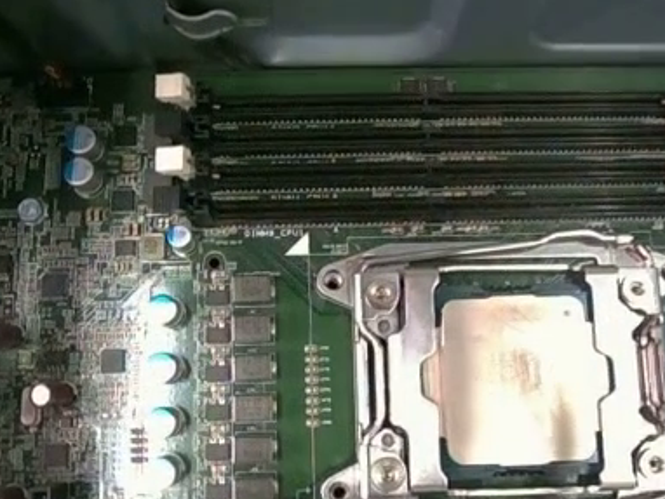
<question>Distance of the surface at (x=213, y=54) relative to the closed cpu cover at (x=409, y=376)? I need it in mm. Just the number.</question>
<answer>104</answer>
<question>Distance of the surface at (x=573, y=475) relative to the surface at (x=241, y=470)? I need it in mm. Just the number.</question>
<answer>86</answer>
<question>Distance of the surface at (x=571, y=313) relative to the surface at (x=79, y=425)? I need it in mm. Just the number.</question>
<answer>132</answer>
